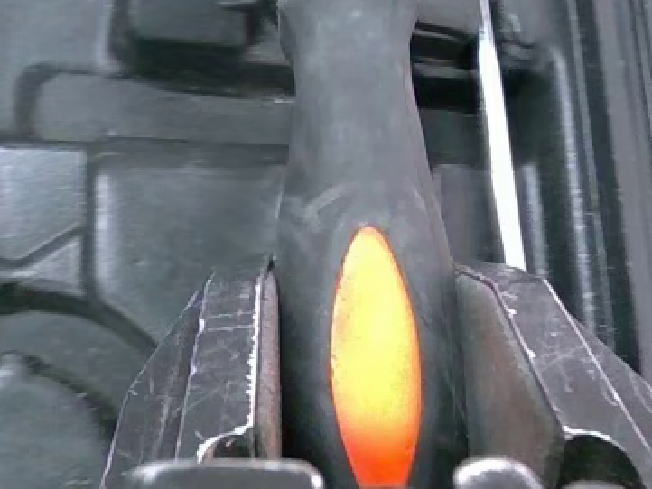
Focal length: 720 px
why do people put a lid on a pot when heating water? So it boils faster
Estimate depth: the orange-and-black screwdriver located at (362, 242). Use millimeters. approximately 89 mm
At what distance from the camera does the point at (575, 148) appear? Use millimeters. approximately 125 mm
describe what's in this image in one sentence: A two-jawed gripper is around a dark tool handle with an orange inset, above a moulded black tray with a thin shiny strip or rod off to the right.
Give me the depth of the point at (145, 179). Use millimeters. approximately 104 mm
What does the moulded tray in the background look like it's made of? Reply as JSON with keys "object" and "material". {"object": "moulded tray", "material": "plastic"}
